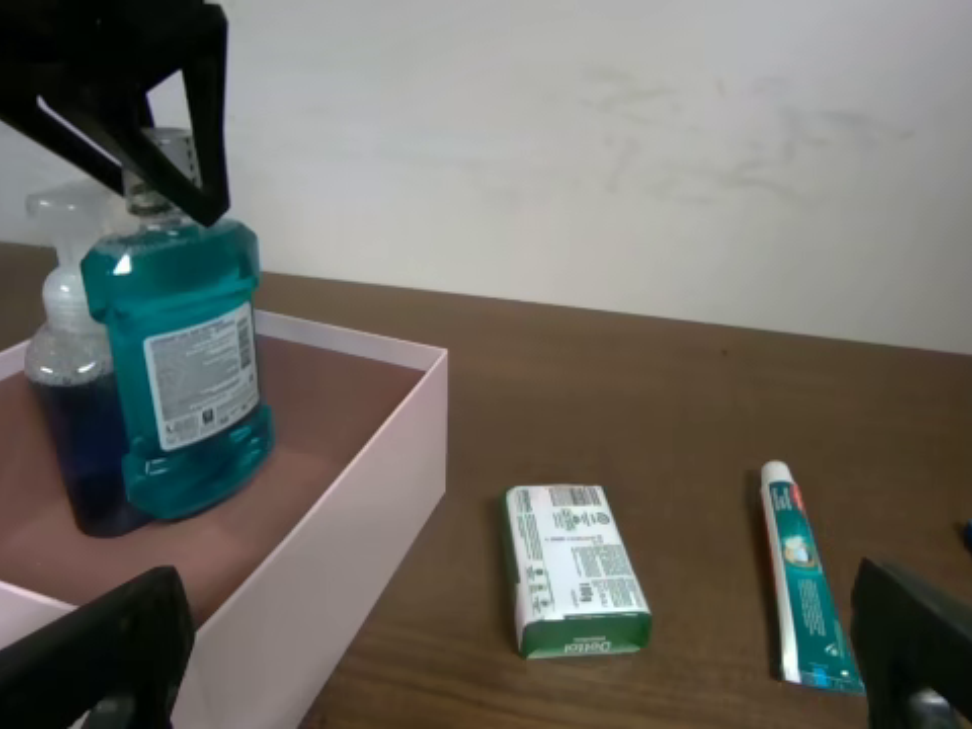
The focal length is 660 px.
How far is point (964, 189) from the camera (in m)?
0.536
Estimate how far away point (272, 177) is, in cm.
61.8
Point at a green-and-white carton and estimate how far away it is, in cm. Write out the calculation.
Location: (580, 600)
Endpoints: (511, 577), (628, 562)
Apparent span = sqrt((628 - 511)^2 + (577 - 562)^2) = 118 px
True span: about 5.4 cm
Depth = focal length * true span / apparent span = 660 * 5.4 / 118 = 30.2 cm
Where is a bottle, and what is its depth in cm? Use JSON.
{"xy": [171, 274], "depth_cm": 26.6}
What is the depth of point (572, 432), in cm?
44.5
